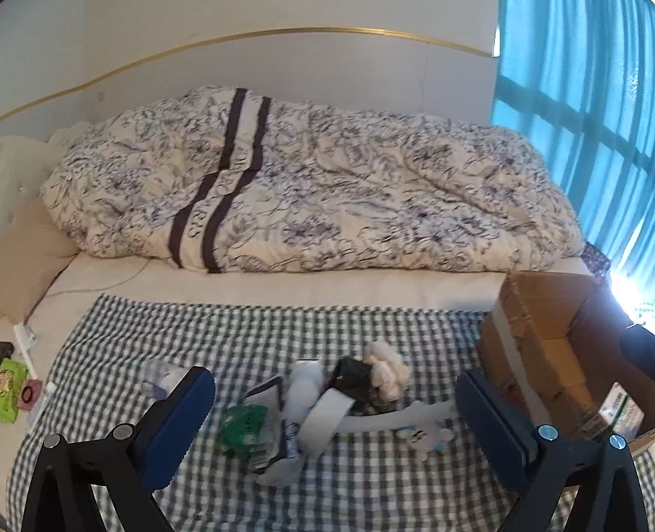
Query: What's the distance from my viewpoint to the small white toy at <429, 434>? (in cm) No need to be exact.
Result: The camera is 28 centimeters from the small white toy at <429, 434>.
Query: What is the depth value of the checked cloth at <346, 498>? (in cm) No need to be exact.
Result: That's 25 centimeters.
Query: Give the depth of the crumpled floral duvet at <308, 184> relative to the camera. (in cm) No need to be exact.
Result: Close to 76 centimeters.
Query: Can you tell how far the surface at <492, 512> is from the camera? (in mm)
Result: Maybe 208 millimeters.
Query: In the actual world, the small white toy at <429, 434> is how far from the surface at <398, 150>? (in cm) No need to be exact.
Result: approx 72 centimeters
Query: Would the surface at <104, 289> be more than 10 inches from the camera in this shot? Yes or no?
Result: Yes.
